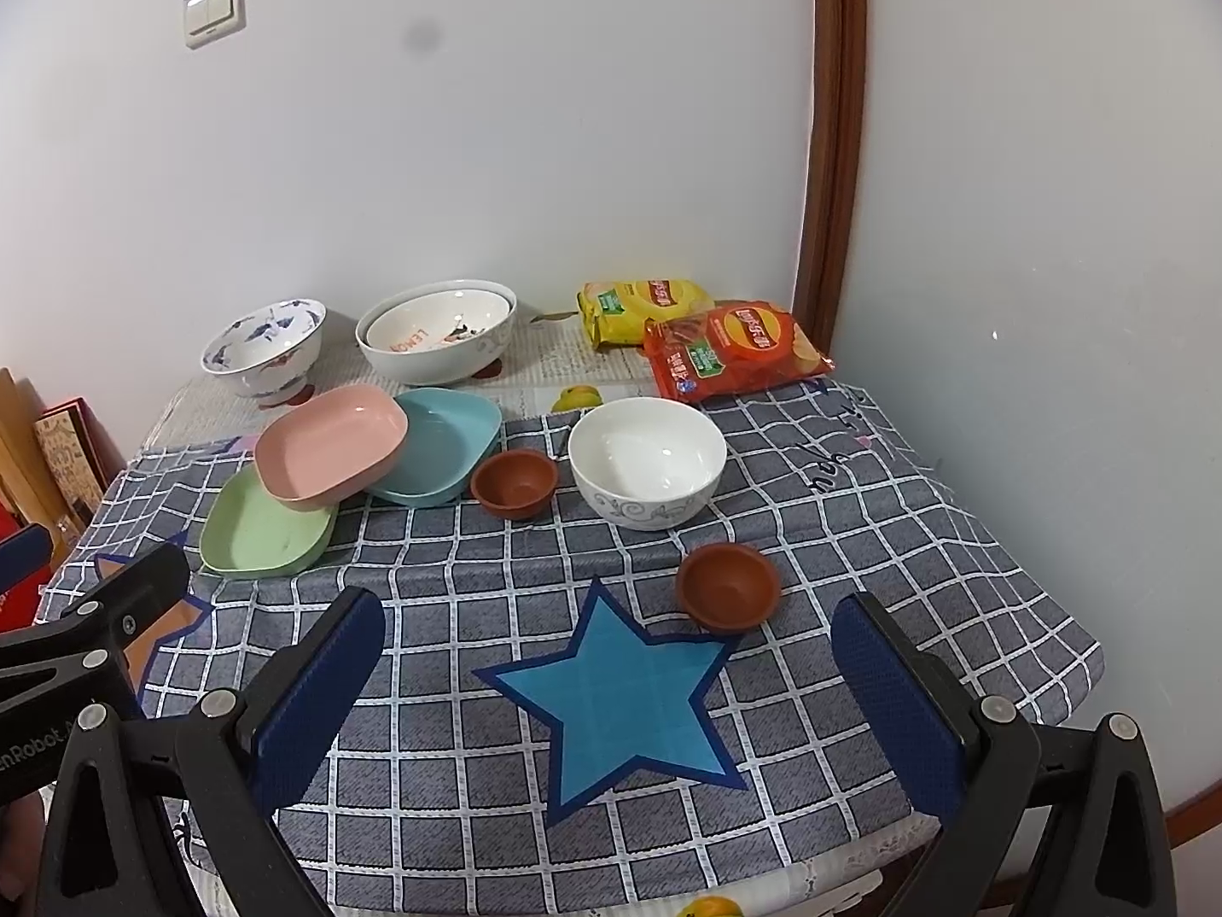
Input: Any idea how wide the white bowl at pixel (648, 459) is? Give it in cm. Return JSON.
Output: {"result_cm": 12.0}
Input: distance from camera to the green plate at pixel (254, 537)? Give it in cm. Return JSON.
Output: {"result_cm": 40.1}
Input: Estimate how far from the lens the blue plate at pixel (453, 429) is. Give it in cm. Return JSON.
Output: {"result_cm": 50.9}
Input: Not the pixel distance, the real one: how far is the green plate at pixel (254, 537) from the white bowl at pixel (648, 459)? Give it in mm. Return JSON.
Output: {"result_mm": 371}
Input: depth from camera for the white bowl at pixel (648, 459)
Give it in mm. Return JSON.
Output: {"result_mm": 450}
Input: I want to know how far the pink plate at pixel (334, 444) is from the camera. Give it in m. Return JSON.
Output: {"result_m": 0.451}
